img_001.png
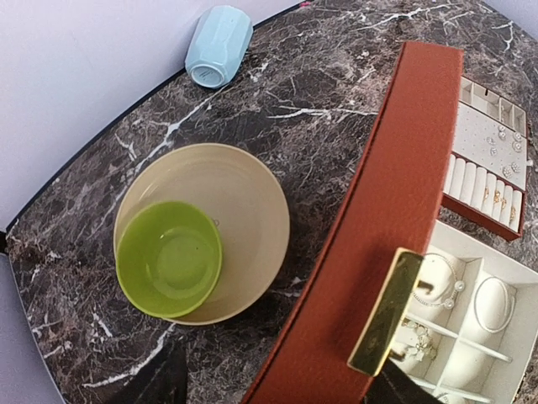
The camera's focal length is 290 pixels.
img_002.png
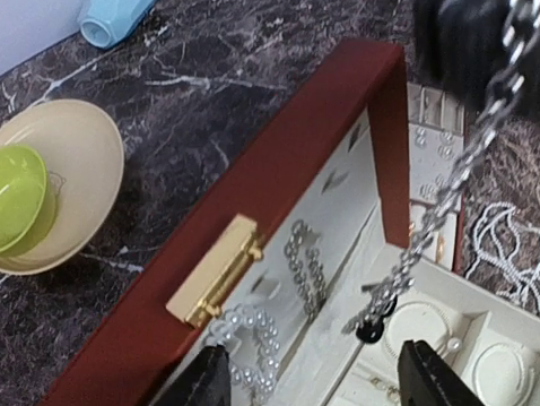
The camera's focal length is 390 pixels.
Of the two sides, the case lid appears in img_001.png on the right.
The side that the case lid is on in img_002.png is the left.
